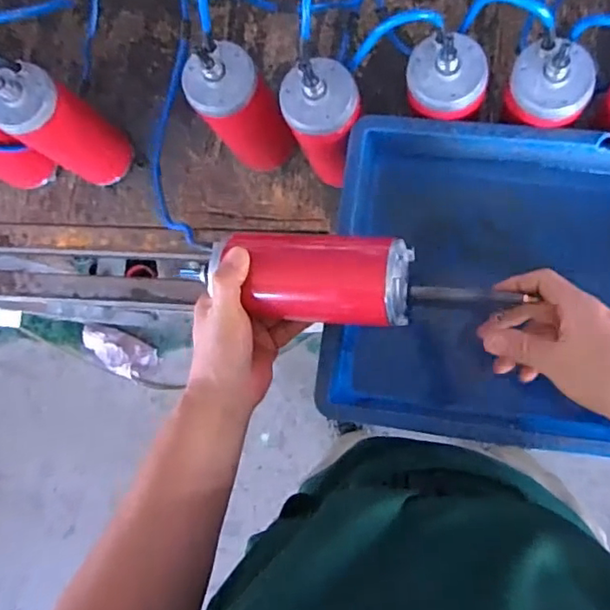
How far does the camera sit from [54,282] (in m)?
0.773

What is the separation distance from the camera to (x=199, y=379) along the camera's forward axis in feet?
1.573

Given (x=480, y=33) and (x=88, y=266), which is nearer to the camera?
(x=480, y=33)

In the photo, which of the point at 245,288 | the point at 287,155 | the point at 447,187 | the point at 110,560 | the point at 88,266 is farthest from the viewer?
the point at 88,266

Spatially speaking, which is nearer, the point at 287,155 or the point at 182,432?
the point at 182,432

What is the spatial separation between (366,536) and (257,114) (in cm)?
48.4

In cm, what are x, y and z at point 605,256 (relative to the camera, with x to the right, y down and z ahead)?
(33.9, -5.6, 59.5)

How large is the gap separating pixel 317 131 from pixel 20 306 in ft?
2.721

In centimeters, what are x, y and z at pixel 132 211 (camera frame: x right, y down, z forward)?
(-22.1, -12.2, 75.4)

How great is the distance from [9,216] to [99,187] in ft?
0.416

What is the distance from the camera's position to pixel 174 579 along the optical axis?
42.9 centimetres

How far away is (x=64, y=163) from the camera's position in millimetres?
716

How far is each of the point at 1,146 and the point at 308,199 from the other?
0.345 metres

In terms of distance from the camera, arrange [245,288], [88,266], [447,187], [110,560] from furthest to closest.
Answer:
[88,266], [447,187], [245,288], [110,560]

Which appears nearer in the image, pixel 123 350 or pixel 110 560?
pixel 110 560

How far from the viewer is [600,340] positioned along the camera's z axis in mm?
414

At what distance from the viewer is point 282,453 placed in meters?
1.455

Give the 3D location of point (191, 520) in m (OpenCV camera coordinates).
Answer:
(-0.085, 0.166, 0.445)

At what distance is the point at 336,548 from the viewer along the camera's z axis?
1.145 ft

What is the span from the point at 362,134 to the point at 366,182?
0.168 ft

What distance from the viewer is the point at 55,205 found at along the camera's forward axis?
2.503 feet

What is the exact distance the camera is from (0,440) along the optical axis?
166.6 cm

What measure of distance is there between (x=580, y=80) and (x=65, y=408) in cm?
152.8
